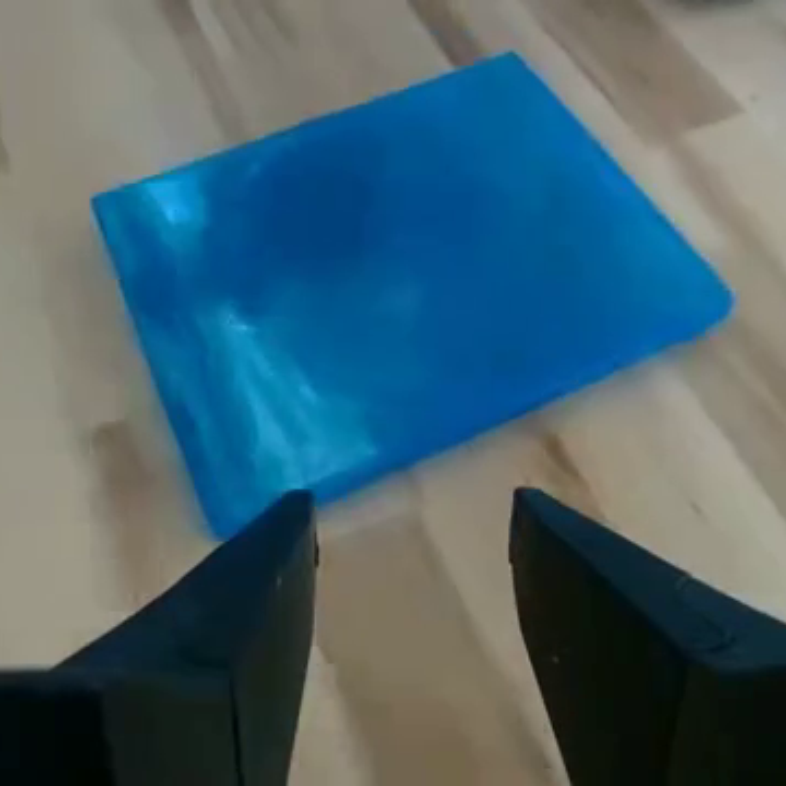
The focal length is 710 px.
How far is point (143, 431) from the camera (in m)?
0.223
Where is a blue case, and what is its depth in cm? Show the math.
Pixel: (409, 265)
Opposite edges: (150, 370), (642, 196)
Size in pixels = √((642 - 150)² + (370 - 196)²) = 522 px
Actual size ≈ 17.7 cm
Depth = focal length × actual size / size in pixels = 710 × 17.7 / 522 = 24.1 cm
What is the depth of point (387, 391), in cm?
21.5
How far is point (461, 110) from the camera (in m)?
0.268
